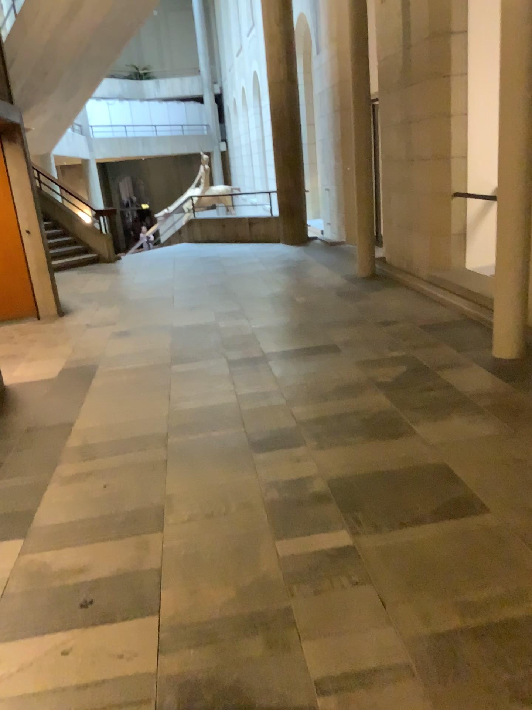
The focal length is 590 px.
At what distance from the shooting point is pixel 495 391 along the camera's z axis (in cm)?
360

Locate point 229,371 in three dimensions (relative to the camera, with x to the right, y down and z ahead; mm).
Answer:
(-255, 179, 4336)

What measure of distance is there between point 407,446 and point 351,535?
0.81 metres

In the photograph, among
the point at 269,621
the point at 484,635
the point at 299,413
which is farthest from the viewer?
the point at 299,413

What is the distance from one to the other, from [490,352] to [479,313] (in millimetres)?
662

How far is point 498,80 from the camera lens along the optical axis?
3773 millimetres

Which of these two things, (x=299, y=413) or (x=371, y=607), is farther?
(x=299, y=413)

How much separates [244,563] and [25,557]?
918 millimetres

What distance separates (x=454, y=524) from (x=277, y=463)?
3.10 ft

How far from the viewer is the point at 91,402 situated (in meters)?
4.07

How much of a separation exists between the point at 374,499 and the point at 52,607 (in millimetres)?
1357

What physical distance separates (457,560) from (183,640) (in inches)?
40.2

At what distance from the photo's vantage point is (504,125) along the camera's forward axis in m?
3.70

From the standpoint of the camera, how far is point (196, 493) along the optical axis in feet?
9.16

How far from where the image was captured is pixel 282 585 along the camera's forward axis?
213cm

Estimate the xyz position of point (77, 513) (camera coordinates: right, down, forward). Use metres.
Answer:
(-0.86, 0.76, 2.72)

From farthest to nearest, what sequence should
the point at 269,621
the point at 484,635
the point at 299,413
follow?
the point at 299,413 → the point at 269,621 → the point at 484,635

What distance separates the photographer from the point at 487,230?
4320 millimetres

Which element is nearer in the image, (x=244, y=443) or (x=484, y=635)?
(x=484, y=635)

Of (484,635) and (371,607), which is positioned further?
(371,607)

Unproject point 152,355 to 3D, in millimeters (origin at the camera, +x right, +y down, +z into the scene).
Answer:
(-936, 65, 4938)

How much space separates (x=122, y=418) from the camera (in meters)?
3.74

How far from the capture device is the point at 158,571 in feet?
7.46
